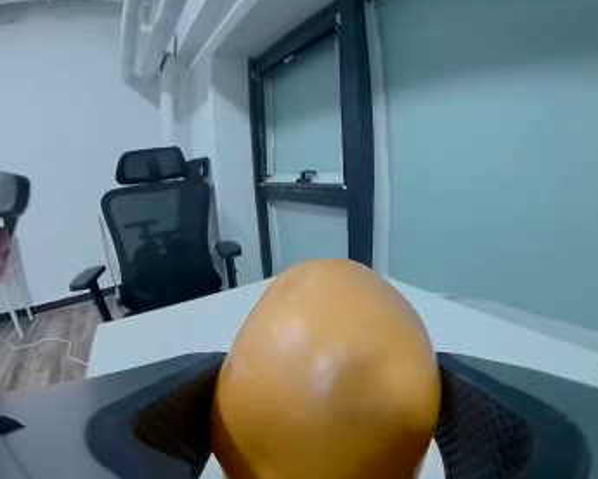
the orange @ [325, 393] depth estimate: 0.061 meters
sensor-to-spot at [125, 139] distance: 2.139 meters
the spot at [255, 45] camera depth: 1.391 meters
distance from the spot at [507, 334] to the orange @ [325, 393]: 0.442 meters
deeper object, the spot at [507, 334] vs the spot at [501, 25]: the spot at [501, 25]
